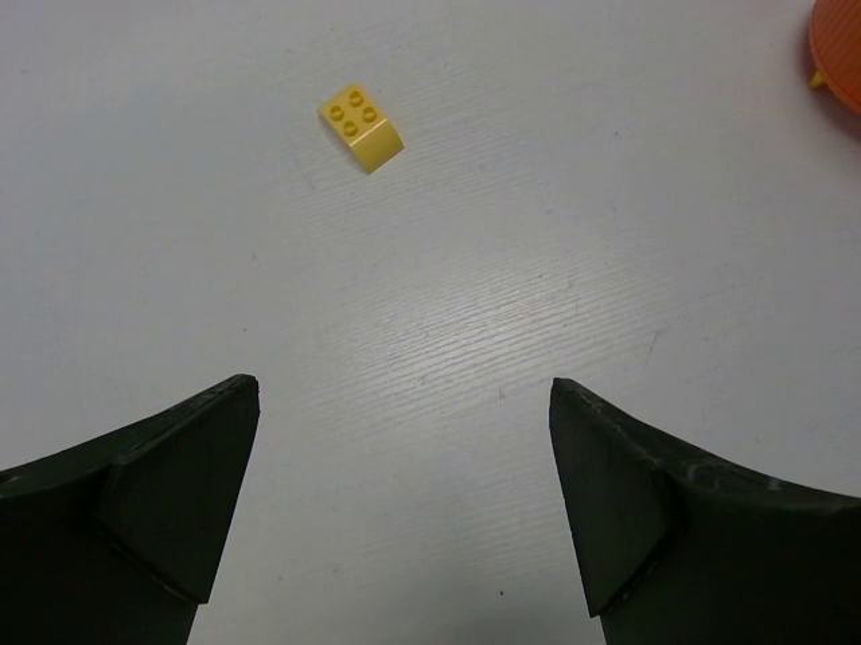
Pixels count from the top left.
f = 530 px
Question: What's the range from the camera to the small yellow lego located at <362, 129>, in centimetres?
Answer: 35.1 centimetres

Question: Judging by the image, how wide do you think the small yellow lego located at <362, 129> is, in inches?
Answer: 1.3 inches

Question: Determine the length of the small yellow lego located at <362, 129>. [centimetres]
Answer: 5.8 centimetres

